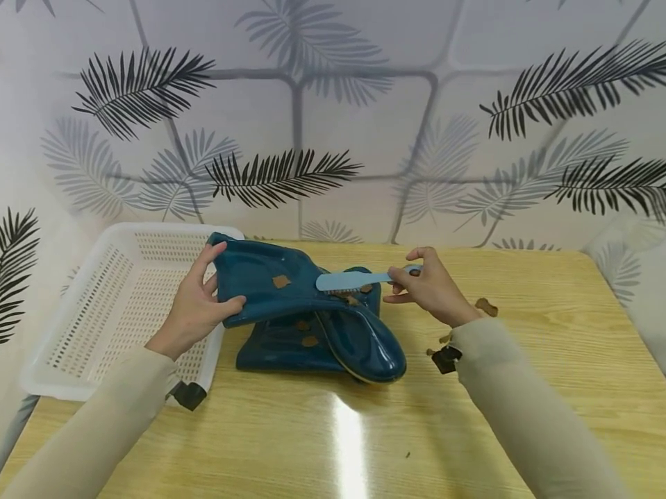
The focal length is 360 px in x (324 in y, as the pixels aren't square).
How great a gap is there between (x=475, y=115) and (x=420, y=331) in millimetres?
388

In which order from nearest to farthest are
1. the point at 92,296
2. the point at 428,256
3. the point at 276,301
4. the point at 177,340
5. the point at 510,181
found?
the point at 177,340
the point at 276,301
the point at 428,256
the point at 92,296
the point at 510,181

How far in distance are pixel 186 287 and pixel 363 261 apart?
0.43 m

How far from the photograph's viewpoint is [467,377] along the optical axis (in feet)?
1.42

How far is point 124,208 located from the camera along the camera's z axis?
68.8 centimetres

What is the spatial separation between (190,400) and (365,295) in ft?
1.09

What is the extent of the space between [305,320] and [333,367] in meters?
0.13

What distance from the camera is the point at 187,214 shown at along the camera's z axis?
69.8cm

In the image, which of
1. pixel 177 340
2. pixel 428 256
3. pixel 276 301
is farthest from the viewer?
pixel 428 256

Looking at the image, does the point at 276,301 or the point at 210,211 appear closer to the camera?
the point at 276,301

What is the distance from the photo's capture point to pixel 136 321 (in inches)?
24.90

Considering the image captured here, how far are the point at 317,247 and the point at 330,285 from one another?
8.22 inches

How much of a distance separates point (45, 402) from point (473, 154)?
0.82 metres

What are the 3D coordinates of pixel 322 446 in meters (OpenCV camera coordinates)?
(-0.016, 0.316, 0.520)

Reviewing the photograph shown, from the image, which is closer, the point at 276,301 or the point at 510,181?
the point at 276,301

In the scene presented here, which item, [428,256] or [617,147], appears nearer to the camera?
[428,256]

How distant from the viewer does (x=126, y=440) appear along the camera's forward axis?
33.9 cm

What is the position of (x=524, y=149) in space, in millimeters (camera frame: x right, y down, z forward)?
(299, -174, 605)

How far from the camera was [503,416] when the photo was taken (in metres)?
0.38

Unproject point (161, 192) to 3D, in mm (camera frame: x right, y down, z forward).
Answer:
(-322, -120, 642)

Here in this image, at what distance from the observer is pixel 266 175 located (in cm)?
62.3

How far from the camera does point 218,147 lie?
57.0cm

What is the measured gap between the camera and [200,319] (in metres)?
0.39
